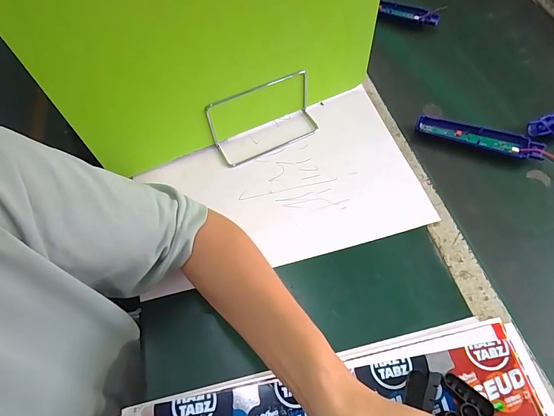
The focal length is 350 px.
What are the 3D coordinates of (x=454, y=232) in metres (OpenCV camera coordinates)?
(0.219, 0.030, 0.420)

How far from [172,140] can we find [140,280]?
0.229 meters

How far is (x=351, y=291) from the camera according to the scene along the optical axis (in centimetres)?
39.4

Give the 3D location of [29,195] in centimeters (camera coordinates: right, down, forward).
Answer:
(-16.2, -0.9, 23.8)

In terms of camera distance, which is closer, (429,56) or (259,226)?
(259,226)

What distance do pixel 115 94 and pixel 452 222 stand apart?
427mm

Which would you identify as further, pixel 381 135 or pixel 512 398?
pixel 381 135

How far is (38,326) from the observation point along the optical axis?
267 mm

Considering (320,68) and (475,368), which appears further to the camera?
(320,68)

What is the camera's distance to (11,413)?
0.258 meters

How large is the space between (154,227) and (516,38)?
0.690 meters

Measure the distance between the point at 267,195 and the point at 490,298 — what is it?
0.288 meters

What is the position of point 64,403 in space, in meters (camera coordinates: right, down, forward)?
(-0.179, 0.165, 0.304)

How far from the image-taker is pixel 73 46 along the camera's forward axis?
0.337 m

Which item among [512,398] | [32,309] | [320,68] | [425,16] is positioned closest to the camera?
[32,309]

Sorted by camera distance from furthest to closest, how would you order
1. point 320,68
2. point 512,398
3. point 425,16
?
point 425,16 → point 320,68 → point 512,398

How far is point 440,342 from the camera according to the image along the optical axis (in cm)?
34.5

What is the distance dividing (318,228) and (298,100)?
0.207 metres

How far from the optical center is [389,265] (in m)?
0.404

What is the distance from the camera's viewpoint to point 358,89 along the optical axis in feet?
1.769

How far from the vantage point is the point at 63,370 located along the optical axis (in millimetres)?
300

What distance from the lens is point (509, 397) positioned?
31.5 centimetres

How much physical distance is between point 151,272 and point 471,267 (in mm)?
353
